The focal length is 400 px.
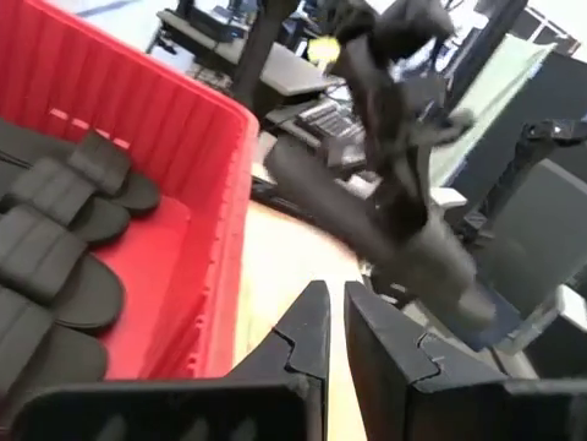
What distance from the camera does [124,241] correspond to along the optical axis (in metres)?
0.55

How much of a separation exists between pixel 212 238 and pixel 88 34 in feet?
1.29

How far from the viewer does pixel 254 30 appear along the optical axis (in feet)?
2.30

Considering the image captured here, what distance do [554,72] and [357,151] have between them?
348.9cm

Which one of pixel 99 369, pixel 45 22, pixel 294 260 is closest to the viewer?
pixel 99 369

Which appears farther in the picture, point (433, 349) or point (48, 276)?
point (48, 276)

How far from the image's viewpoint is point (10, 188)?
457 mm

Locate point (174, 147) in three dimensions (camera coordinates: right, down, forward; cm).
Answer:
(-19.3, -11.8, 64.5)

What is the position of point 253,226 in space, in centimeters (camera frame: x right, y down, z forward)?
(-7.7, 1.1, 76.8)

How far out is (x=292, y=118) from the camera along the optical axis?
45.61 inches

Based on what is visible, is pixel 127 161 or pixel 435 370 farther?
pixel 127 161

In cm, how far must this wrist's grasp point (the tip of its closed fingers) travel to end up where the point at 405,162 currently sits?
33.7

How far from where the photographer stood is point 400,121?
16.19 inches

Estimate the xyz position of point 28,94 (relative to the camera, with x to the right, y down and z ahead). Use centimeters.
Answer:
(-39.3, -18.6, 59.1)

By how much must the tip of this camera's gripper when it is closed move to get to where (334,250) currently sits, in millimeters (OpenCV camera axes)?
(75, 43, 730)

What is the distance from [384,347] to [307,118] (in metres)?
1.16

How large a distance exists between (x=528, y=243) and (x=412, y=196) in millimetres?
1732

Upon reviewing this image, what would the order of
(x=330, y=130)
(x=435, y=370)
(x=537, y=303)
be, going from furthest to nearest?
(x=537, y=303) → (x=330, y=130) → (x=435, y=370)

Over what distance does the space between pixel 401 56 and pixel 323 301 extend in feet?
1.28

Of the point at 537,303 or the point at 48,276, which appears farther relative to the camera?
the point at 537,303

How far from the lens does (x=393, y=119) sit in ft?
1.35

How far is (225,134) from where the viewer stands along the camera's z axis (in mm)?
624

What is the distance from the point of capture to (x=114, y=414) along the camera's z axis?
0.119 ft

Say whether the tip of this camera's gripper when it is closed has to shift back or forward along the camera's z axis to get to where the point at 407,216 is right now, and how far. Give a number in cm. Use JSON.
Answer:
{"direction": "forward", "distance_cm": 32.1}

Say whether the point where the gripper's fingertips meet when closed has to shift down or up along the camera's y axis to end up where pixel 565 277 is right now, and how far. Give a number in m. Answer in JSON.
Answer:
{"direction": "down", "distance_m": 0.230}

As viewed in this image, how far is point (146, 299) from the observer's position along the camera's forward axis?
49.8 cm

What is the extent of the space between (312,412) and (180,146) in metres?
0.65
